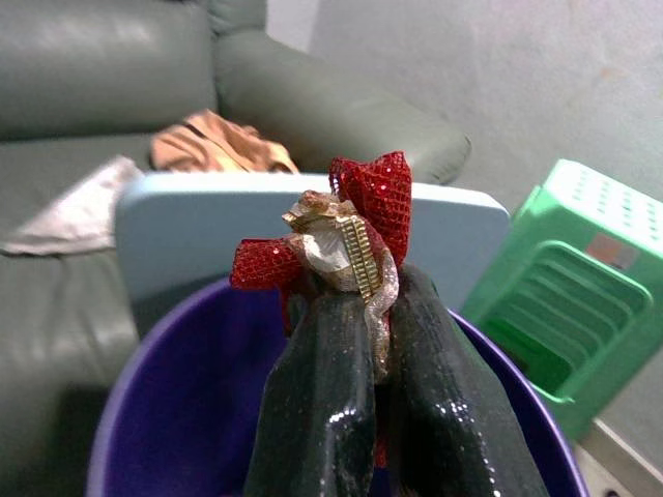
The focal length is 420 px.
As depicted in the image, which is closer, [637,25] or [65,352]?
[65,352]

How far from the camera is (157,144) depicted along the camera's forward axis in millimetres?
687

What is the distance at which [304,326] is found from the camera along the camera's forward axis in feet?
0.227

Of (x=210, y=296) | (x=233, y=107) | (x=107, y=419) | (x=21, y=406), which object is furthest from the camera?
(x=233, y=107)

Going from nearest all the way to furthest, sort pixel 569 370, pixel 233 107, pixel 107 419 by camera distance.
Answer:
pixel 107 419 → pixel 569 370 → pixel 233 107

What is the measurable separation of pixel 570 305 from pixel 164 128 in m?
0.793

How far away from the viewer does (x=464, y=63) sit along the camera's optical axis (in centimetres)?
103.3

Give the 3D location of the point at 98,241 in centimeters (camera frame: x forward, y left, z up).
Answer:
(53.5, 30.5, 0.9)

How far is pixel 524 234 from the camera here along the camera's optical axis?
2.197 ft

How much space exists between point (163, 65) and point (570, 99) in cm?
83.9

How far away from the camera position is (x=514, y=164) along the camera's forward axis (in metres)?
1.007

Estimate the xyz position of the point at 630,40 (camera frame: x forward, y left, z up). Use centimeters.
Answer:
(81.0, -56.7, 40.2)

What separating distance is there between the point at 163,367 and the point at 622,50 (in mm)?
987

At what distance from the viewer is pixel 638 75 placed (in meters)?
0.814

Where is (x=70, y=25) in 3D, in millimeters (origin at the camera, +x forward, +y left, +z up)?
(694, 444, 372)

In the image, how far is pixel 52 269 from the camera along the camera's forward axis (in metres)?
0.474

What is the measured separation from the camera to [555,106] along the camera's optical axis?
3.018ft

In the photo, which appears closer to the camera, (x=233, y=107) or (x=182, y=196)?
(x=182, y=196)

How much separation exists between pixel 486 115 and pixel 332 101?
0.445 meters

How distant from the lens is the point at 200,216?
1.035 ft

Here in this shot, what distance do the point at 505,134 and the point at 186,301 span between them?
36.87 inches

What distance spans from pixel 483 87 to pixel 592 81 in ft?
0.767
